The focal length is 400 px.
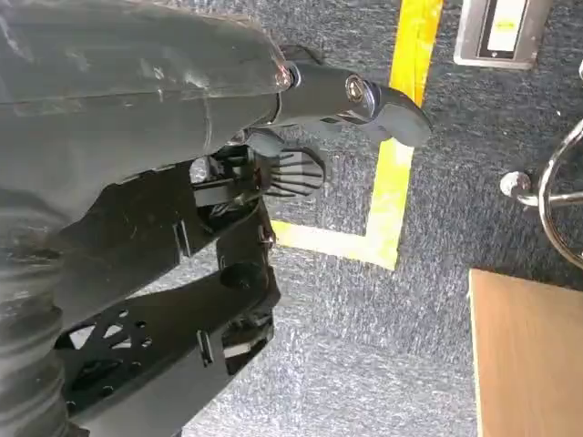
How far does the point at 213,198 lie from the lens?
0.328 meters

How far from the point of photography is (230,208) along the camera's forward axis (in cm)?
36.5

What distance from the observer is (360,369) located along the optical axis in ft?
3.522

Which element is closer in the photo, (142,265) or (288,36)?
(142,265)

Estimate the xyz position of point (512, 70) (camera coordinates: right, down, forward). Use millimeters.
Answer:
(351, -236, 598)

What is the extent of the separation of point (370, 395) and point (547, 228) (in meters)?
0.744

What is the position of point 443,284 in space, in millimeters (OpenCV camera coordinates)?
(335, 146, 845)

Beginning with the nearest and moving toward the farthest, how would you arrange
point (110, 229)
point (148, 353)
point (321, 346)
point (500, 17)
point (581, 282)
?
point (110, 229)
point (148, 353)
point (500, 17)
point (581, 282)
point (321, 346)

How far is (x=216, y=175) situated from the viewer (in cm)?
35.6

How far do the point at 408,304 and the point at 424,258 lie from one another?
142 millimetres

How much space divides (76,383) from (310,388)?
3.168ft

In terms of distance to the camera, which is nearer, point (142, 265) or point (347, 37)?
point (142, 265)

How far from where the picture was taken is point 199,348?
14.97 inches

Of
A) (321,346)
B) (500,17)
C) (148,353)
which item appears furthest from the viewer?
(321,346)

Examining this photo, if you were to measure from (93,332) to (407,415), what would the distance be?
101.5 centimetres

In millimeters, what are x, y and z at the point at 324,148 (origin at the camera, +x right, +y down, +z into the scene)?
(66, -136, 772)

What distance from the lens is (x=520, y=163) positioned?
66.4cm

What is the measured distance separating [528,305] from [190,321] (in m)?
0.633

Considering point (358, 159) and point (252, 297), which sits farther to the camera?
point (358, 159)

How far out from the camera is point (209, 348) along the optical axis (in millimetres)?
385

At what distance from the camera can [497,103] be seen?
629 mm

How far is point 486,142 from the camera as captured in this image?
0.665 meters

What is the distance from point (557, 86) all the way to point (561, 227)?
0.266 metres
